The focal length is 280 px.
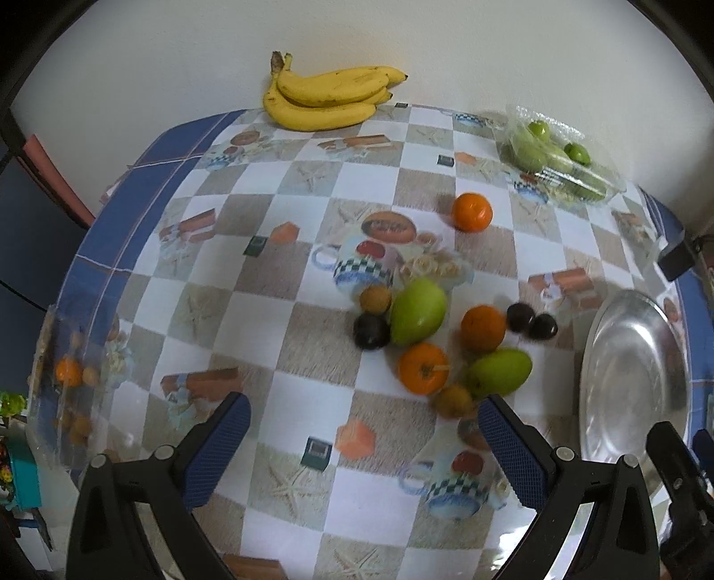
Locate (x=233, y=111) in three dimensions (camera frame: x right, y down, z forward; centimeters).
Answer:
(-26.1, -41.1, 39.7)

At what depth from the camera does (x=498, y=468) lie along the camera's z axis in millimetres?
175

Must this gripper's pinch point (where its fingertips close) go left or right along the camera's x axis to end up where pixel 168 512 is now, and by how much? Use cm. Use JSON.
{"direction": "left", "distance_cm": 4.6}

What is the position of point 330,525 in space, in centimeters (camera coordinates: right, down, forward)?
(-2.5, 16.5, 16.6)

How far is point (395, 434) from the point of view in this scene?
0.19 metres

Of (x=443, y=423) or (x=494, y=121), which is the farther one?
(x=494, y=121)

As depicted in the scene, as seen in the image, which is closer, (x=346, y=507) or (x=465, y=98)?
(x=346, y=507)

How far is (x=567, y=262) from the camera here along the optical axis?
0.779 ft

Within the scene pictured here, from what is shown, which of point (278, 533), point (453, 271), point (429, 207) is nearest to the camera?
point (278, 533)

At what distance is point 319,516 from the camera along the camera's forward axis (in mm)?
169

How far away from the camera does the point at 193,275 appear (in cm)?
25.5

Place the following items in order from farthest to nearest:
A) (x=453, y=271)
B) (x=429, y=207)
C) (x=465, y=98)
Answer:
(x=465, y=98) → (x=429, y=207) → (x=453, y=271)

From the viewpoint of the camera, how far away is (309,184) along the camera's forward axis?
0.29m

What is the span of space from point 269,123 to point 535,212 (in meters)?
0.42

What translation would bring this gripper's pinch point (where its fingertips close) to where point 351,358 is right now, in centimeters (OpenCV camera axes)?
(-0.8, 0.0, 8.6)

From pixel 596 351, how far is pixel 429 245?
8.10 inches

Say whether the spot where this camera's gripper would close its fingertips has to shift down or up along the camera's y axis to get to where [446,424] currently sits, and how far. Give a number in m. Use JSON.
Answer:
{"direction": "down", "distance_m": 0.051}

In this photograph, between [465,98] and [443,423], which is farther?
[465,98]

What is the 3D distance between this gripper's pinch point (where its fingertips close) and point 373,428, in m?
0.08

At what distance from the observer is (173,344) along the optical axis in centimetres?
22.7

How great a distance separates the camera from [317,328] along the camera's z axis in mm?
227

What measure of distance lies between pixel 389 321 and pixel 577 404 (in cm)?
19.7

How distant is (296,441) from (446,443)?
115 millimetres

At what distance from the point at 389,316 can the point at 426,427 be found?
92mm

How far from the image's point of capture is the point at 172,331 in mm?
232

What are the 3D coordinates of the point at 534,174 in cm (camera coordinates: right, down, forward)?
(23.5, -19.0, 28.3)

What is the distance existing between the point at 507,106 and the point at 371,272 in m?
0.34
